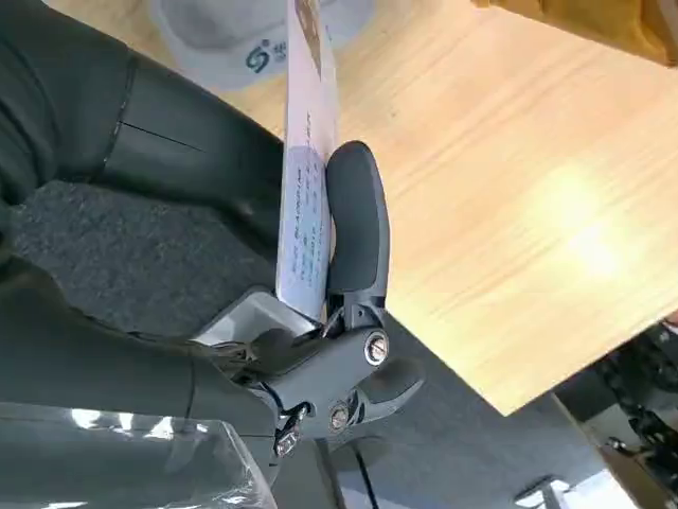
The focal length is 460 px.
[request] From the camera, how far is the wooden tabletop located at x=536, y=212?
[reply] 33.3 cm
